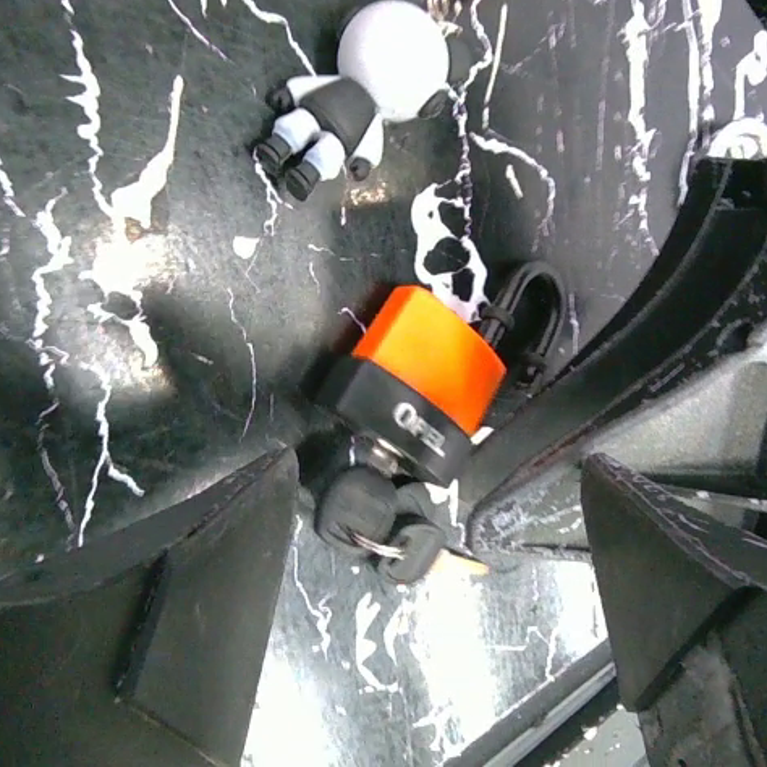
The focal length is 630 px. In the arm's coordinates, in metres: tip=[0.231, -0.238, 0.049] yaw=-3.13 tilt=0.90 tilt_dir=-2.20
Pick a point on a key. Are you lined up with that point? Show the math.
Key: at (384, 523)
Spot straight below the gripper: (397, 448)
Gap right in the image ~ 0.002 m
Gap up in the image ~ -0.024 m
Image right, in the arm's axes = (cos(yaw), sin(yaw)) = (cos(-3.13), sin(-3.13)) = (-1.000, -0.012)
Image up, in the arm's axes = (-sin(yaw), cos(yaw)) = (0.012, -1.000)
Move = gap right * image right + gap up * image up = 0.002 * (-1.000, -0.012) + (-0.024) * (0.012, -1.000) = (-0.002, 0.024) m
Target = tip + move = (0.231, -0.238) + (-0.002, 0.024) = (0.229, -0.214) m
Distance to move = sqrt((-0.002)**2 + 0.024**2) = 0.024 m
Lined up (within 0.02 m)? 0.024 >= 0.02, so no
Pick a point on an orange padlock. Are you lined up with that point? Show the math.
Orange padlock: at (421, 389)
Spot straight below the gripper: (397, 448)
Gap right in the image ~ 0.010 m
Gap up in the image ~ 0.014 m
Image right, in the arm's axes = (cos(yaw), sin(yaw)) = (cos(-3.13), sin(-3.13)) = (-1.000, -0.012)
Image up, in the arm's axes = (-sin(yaw), cos(yaw)) = (0.012, -1.000)
Move = gap right * image right + gap up * image up = 0.010 * (-1.000, -0.012) + 0.014 * (0.012, -1.000) = (-0.010, -0.014) m
Target = tip + move = (0.231, -0.238) + (-0.010, -0.014) = (0.221, -0.252) m
Distance to move = sqrt((-0.010)**2 + (-0.014)**2) = 0.017 m
Lined up (within 0.02 m)? 0.017 < 0.02, so yes
